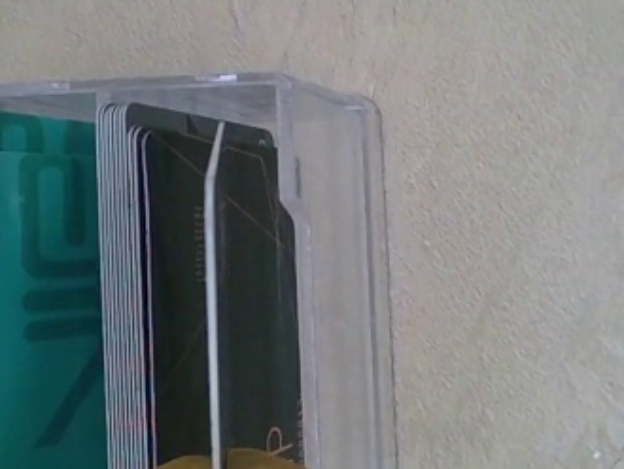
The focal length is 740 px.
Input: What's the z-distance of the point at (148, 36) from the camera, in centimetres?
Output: Roughly 18.3 centimetres from the viewpoint.
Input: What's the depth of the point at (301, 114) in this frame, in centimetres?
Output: The point at (301, 114) sits about 17.7 centimetres away.
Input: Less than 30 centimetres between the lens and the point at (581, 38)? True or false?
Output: true
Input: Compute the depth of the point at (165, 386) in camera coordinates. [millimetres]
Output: It's about 130 millimetres away.
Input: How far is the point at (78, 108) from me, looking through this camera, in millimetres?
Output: That's 141 millimetres.
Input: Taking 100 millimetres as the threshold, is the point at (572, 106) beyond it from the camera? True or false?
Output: true
